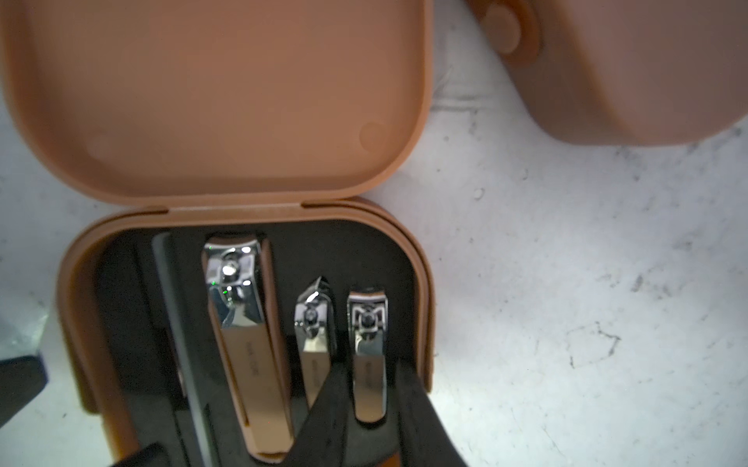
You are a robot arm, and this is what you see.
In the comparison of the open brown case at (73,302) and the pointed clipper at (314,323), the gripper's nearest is the pointed clipper.
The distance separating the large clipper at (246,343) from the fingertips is four centimetres.
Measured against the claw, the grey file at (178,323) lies left.
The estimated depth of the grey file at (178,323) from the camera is eight centimetres.
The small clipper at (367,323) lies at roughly eight centimetres from the camera.
